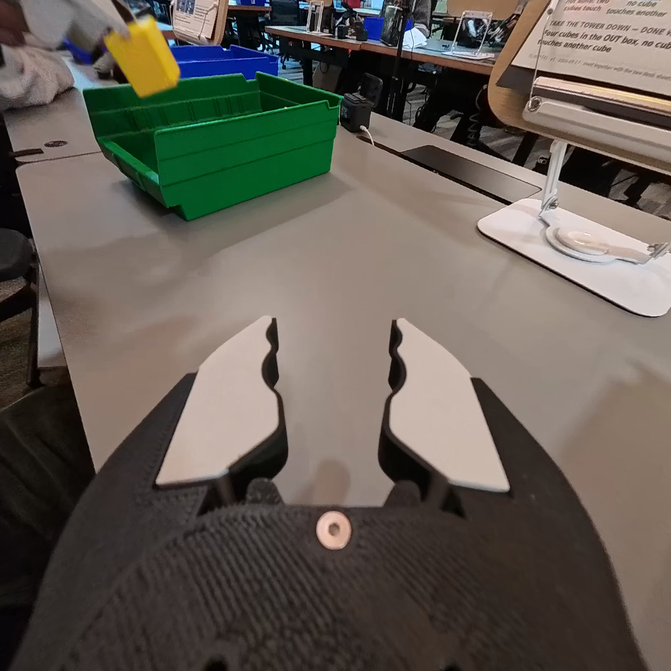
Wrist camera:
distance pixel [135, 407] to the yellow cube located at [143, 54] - 31.5 cm
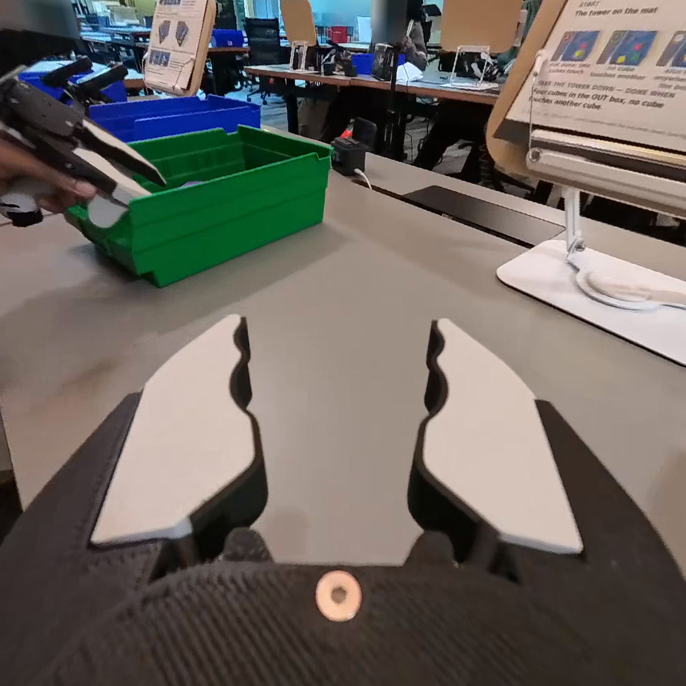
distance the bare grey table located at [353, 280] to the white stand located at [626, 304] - 29.4 cm
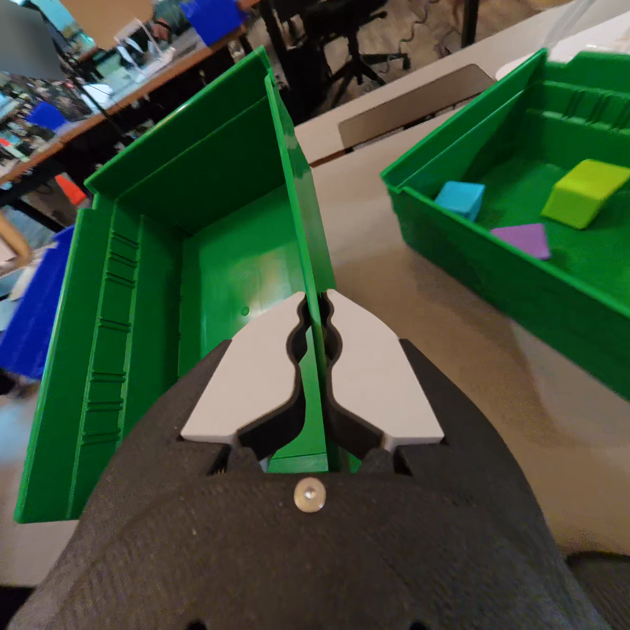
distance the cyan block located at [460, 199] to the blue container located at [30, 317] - 69.1 cm
